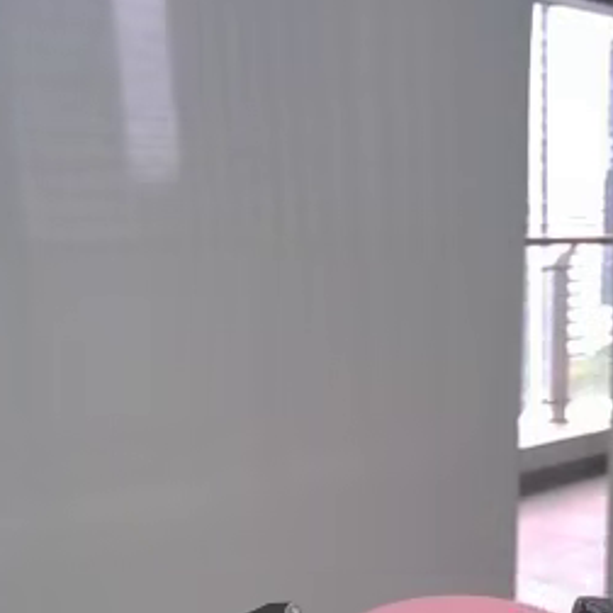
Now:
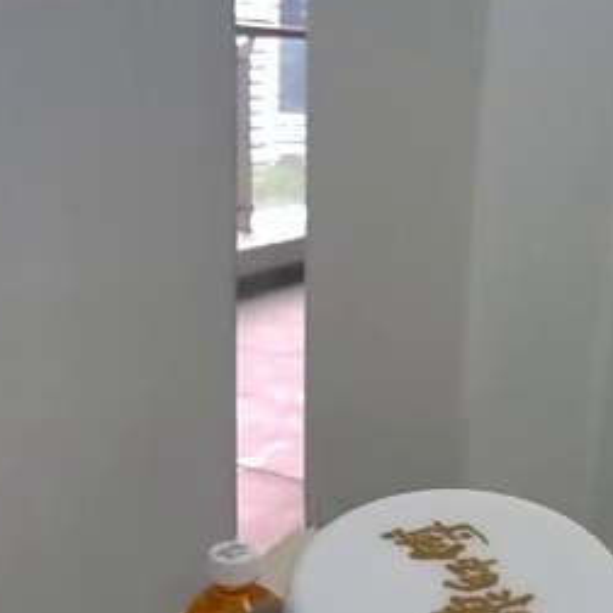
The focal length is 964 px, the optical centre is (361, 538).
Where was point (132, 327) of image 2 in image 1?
[447, 521]
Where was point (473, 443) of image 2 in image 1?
out of view
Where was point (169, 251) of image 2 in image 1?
[481, 456]
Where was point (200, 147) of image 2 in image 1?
[512, 366]
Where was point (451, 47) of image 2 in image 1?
out of view
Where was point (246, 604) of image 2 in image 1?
out of view
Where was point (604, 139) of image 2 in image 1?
out of view
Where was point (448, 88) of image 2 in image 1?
out of view
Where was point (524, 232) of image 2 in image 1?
out of view
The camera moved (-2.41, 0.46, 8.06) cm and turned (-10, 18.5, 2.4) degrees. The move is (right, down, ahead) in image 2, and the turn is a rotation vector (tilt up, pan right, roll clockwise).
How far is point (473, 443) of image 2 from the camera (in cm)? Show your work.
In image 1: out of view, so can't triangulate
Depth: about 98.4 cm
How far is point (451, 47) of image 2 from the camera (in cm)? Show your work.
In image 1: out of view, so can't triangulate
Depth: about 83.9 cm
